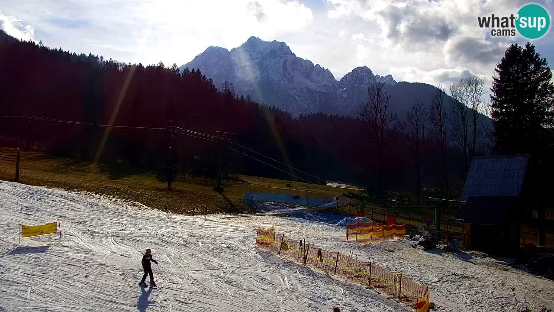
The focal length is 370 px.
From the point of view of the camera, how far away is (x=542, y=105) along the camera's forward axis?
148 feet

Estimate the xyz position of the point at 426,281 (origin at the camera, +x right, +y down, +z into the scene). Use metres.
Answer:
(8.93, 7.46, 21.98)

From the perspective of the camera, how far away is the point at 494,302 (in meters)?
19.4

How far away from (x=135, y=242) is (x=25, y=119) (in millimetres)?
64823

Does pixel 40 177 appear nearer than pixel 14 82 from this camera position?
Yes

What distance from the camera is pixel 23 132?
74.6 metres

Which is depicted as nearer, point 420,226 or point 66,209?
point 66,209

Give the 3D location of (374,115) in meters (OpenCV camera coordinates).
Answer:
(19.33, -7.93, 73.12)

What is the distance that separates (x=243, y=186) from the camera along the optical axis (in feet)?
202

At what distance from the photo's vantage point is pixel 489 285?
22078 millimetres

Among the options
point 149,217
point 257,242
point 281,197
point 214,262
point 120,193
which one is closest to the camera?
point 214,262

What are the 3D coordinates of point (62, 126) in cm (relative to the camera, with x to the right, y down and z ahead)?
(-4413, -602, 7612)

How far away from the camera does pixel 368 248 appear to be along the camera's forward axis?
30328 millimetres

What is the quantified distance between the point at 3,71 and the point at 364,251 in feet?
278

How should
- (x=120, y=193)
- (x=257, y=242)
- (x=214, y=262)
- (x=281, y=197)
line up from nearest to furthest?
(x=214, y=262) → (x=257, y=242) → (x=120, y=193) → (x=281, y=197)

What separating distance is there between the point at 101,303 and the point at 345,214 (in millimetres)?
36362

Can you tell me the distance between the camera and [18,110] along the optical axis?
242 feet

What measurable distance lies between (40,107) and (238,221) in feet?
204

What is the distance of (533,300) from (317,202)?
115ft

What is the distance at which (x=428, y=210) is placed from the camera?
53.9 meters

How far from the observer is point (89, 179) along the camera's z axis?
4678cm

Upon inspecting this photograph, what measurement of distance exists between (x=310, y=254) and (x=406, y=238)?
14565mm
